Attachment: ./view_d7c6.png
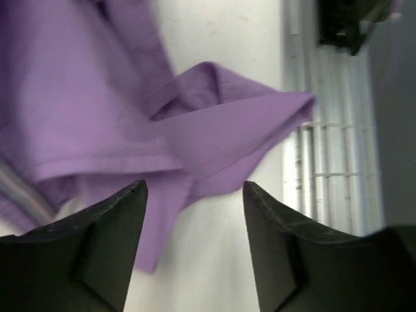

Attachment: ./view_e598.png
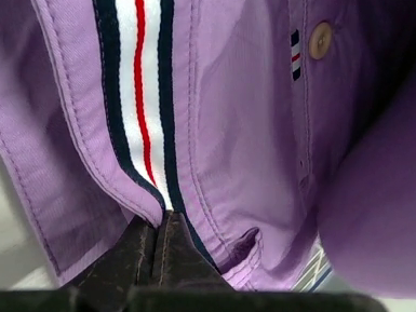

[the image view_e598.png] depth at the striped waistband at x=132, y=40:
98 millimeters
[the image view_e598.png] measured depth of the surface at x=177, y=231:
118 millimeters
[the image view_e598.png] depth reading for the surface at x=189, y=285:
81 millimeters
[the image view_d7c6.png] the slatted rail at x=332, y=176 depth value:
332 millimeters
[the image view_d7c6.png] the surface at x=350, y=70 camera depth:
371 millimeters
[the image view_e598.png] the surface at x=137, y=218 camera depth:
131 millimeters
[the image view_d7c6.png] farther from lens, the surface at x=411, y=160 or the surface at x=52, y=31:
the surface at x=411, y=160
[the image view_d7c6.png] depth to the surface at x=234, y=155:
310 millimeters
